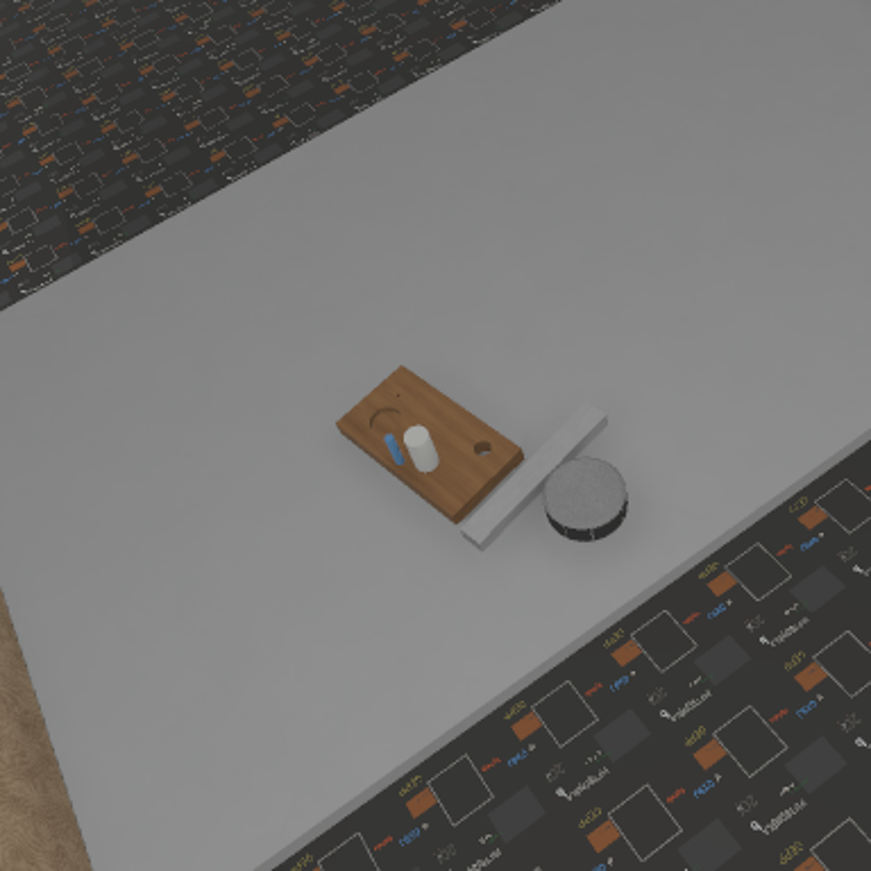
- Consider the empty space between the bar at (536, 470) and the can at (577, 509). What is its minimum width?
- 8 mm
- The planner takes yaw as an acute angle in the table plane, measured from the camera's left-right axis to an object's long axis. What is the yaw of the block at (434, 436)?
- 46°
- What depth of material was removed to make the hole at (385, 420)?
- 8 mm
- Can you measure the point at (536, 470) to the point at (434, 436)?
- 126 mm
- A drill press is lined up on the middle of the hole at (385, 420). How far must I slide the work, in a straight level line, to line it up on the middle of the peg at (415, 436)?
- 82 mm
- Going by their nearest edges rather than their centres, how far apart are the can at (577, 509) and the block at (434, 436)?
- 52 mm
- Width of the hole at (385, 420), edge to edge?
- 38 mm
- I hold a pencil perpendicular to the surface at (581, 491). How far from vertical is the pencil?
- 0°
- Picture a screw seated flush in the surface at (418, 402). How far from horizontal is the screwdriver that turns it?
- 90°
